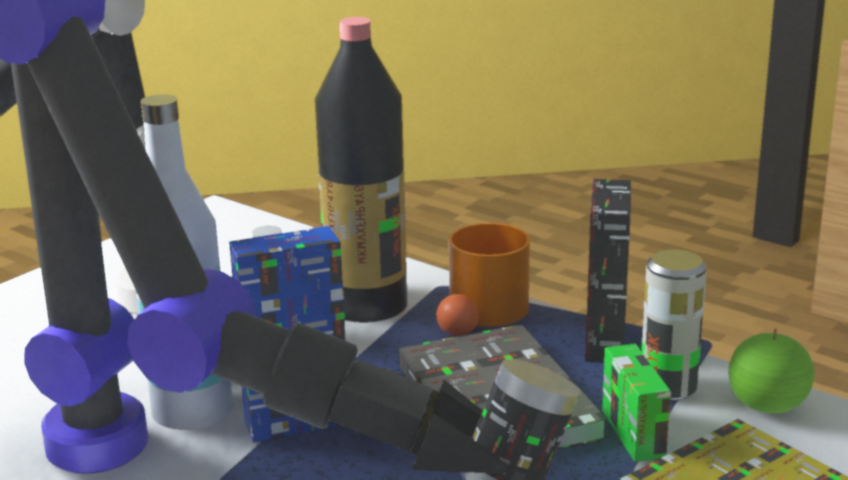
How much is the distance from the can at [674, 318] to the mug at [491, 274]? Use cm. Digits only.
22
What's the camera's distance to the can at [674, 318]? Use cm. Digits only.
117
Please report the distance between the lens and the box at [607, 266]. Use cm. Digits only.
123
